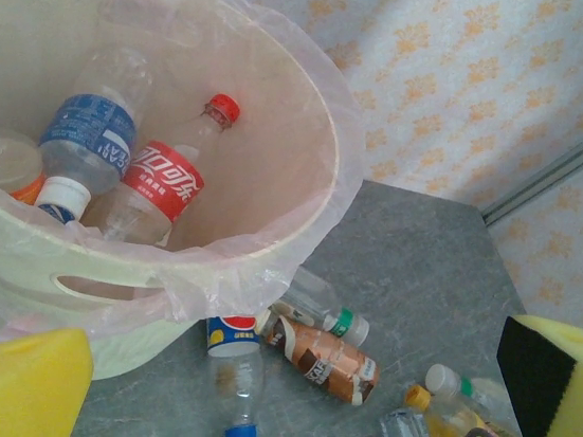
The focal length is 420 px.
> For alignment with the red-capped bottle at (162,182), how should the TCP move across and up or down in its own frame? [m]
0.105 left; 0.072 down
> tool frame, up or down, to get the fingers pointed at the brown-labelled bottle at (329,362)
down
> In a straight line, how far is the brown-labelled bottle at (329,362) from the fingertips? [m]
0.426
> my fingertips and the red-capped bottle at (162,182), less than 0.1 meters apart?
No
